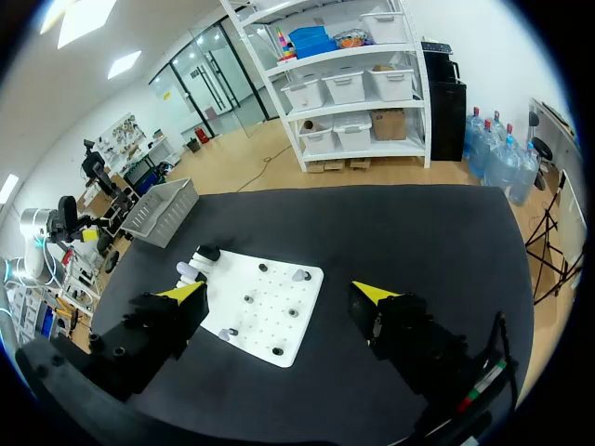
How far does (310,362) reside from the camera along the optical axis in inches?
7.96

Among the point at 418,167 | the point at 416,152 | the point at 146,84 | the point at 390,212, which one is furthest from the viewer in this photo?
the point at 146,84

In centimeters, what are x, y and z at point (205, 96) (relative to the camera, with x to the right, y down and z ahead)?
(-169.5, -257.3, 336.5)

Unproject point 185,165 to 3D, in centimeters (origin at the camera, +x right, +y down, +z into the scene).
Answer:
(-204.7, -104.5, 356.4)

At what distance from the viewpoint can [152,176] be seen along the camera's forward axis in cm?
329.5

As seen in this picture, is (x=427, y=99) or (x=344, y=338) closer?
(x=344, y=338)

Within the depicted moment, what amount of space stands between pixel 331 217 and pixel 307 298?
6.18 inches

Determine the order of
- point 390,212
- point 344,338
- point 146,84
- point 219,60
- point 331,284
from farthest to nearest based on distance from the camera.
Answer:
point 146,84 > point 219,60 > point 390,212 > point 331,284 > point 344,338

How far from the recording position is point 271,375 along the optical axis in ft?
0.67

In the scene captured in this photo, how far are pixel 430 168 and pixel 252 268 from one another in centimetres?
164.7

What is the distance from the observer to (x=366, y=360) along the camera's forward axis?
0.18 m

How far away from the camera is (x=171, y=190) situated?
0.67 metres

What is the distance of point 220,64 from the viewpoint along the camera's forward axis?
102.24 inches

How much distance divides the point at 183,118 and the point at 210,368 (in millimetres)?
5044

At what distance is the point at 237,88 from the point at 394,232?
12.393 ft

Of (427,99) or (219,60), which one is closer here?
(427,99)

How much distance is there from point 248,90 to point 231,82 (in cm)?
38.2

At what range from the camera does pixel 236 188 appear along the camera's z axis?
2.16 m

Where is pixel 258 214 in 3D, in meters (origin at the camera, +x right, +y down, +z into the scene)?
(-0.060, -0.006, 0.444)

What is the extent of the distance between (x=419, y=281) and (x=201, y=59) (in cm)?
449.4

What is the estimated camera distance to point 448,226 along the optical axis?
24.3 centimetres

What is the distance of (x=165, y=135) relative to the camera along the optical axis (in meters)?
3.80

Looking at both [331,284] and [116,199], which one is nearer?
[331,284]
